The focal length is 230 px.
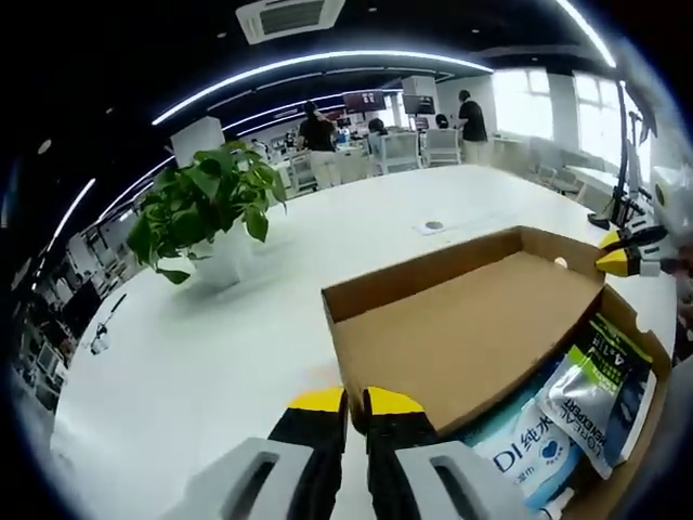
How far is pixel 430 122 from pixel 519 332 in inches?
146.60

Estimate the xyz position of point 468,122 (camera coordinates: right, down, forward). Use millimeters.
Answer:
(1535, -2208, 2309)

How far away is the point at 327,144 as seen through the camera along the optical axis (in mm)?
2281

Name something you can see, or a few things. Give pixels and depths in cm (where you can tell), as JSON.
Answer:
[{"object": "potted green plant", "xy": [211, 206]}, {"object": "brown cardboard shoe box", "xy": [639, 341]}, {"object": "round socket", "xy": [434, 225], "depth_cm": 48.6}, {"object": "white table", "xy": [217, 347], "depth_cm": 30.9}]

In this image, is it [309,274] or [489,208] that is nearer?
[309,274]

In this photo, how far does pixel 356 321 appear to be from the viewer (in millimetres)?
227

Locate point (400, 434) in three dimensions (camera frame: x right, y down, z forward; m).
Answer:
(0.015, 0.054, 0.066)

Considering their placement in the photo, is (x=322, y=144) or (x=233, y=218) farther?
(x=322, y=144)

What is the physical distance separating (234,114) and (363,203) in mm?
6301

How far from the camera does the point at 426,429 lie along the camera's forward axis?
0.068m

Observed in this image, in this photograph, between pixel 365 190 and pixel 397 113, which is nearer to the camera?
pixel 365 190

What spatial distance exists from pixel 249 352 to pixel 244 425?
11.2 centimetres

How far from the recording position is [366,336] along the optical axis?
8.08 inches

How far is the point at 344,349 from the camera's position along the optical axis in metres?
0.198

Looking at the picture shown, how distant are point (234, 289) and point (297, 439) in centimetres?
44.1

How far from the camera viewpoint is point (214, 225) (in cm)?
33.8

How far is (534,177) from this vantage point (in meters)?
2.837

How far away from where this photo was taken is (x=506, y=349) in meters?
0.144
